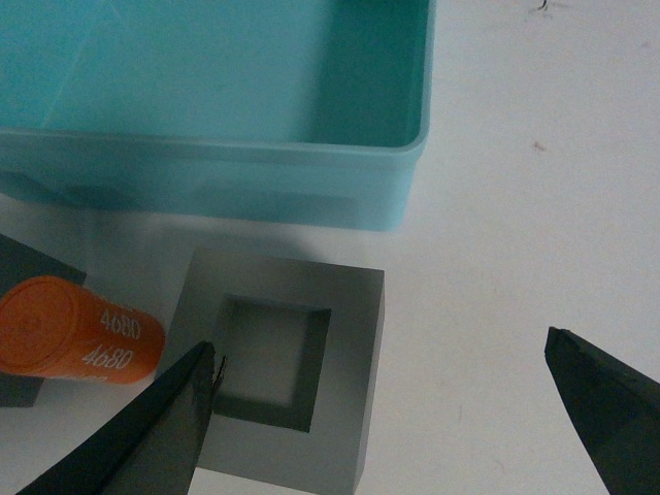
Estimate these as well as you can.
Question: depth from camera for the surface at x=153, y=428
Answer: roughly 7.2cm

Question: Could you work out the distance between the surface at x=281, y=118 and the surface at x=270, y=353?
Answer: roughly 20.5cm

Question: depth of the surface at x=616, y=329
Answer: roughly 24.2cm

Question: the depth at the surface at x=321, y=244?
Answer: roughly 28.3cm

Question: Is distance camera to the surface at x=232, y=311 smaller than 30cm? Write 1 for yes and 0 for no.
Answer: 1

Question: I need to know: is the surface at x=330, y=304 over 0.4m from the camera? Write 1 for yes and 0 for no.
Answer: 0

